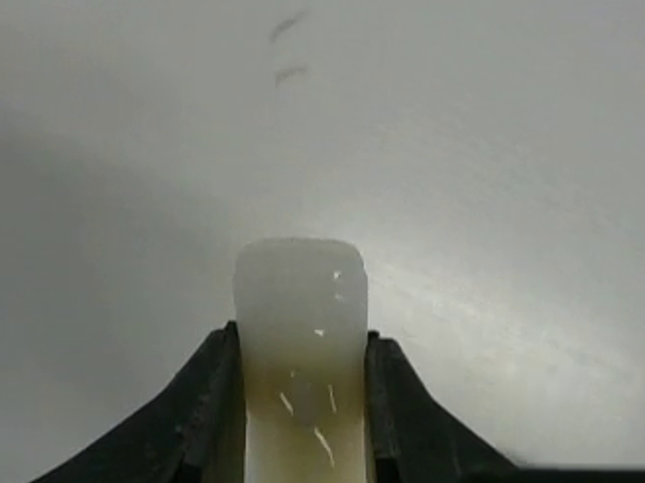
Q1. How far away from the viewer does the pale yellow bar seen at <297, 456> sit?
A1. 15.7 cm

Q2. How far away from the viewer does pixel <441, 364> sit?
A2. 28.5 cm

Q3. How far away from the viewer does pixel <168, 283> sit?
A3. 27.3 cm

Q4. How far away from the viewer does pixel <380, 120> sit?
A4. 28.1 cm

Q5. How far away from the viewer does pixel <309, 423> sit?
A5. 15.3 cm

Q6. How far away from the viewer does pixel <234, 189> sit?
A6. 27.6 cm

